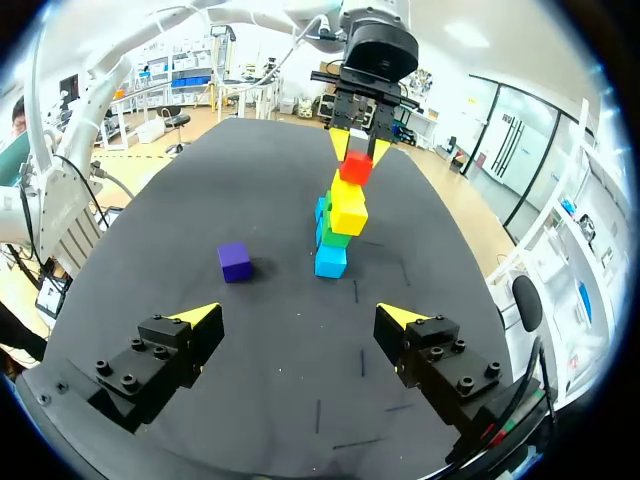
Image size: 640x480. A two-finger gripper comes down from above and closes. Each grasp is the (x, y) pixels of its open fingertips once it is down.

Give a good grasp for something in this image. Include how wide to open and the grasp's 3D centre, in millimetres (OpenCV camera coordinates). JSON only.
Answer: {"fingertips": [[212, 271], [256, 261]], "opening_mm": 53, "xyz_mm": [-82, 38, 229]}

